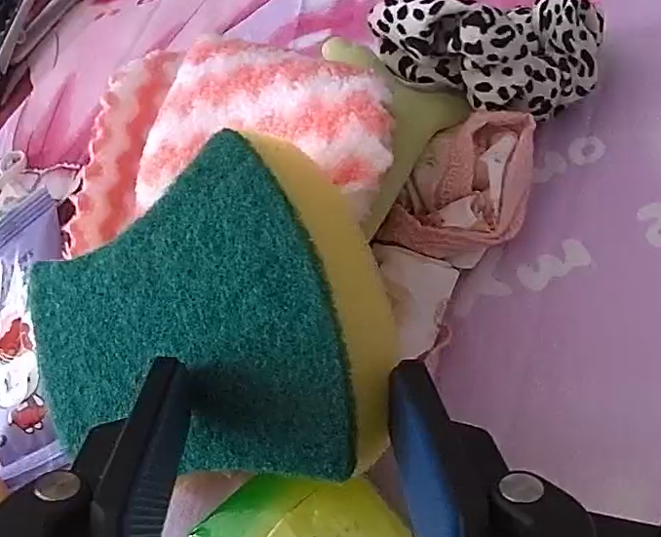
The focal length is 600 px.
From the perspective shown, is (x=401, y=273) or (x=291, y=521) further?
(x=401, y=273)

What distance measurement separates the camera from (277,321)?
0.366 ft

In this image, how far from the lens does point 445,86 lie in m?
0.179

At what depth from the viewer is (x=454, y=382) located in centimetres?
16.5

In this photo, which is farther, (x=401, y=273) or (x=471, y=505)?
(x=401, y=273)

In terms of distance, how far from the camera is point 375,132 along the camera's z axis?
0.468ft

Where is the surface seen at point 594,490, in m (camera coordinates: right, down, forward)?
(0.067, 0.057, 0.134)

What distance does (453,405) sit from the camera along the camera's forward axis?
161mm

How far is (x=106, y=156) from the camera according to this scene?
19.5 centimetres

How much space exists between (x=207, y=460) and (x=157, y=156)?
3.86 inches

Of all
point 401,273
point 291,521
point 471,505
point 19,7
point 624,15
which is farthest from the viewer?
point 19,7

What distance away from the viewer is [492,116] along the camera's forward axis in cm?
17.2

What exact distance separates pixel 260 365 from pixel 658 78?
0.588ft

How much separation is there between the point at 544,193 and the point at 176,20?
251 millimetres

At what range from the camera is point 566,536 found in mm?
70

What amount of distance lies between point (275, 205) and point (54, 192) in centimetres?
22.2

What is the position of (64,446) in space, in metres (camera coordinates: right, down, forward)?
(-0.070, 0.049, 0.144)

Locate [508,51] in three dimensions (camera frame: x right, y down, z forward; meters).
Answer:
(0.053, -0.062, 0.161)

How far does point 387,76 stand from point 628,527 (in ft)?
0.483

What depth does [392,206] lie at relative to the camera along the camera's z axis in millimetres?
176

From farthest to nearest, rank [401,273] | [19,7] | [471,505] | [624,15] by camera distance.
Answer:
[19,7] → [624,15] → [401,273] → [471,505]

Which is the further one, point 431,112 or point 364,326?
point 431,112

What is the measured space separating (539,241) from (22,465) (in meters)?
0.196
